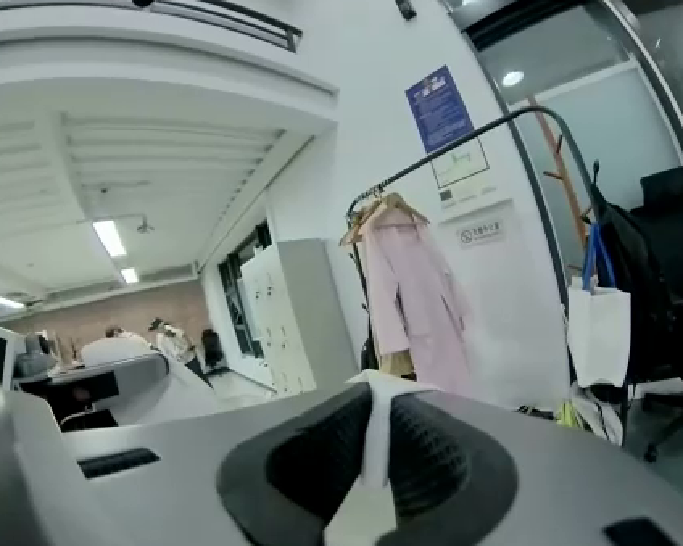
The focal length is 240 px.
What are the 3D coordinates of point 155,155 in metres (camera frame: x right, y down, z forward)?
(-1.734, -1.039, 1.858)

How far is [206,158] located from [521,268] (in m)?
2.79

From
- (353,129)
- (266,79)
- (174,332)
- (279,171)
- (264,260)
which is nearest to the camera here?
(266,79)

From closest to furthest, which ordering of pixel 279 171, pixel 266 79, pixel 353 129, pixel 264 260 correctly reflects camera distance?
pixel 266 79 → pixel 353 129 → pixel 264 260 → pixel 279 171

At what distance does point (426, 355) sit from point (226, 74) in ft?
6.14

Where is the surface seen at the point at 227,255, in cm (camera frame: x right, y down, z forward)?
(-254.6, -37.8, 529.5)

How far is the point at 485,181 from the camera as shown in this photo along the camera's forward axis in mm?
1039

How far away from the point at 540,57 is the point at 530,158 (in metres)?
0.74

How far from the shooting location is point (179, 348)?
3423mm

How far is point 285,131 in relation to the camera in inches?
82.94

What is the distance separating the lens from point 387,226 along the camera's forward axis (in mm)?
950

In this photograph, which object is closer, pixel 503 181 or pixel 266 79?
pixel 503 181

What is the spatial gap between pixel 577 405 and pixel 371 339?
3.090 ft

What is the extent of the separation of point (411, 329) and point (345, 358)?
1.27 meters

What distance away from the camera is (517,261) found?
1025 millimetres

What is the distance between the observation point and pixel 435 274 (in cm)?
108.4

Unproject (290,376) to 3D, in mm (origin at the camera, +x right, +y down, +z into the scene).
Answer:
(-461, 911, 2092)

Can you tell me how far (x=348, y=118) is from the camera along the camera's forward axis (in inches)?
65.18

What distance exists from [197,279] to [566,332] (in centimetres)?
751.9

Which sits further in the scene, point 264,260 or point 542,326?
point 264,260

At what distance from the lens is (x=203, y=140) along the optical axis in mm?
1921

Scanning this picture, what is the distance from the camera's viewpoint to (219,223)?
13.156 ft

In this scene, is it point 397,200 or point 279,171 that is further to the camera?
point 279,171
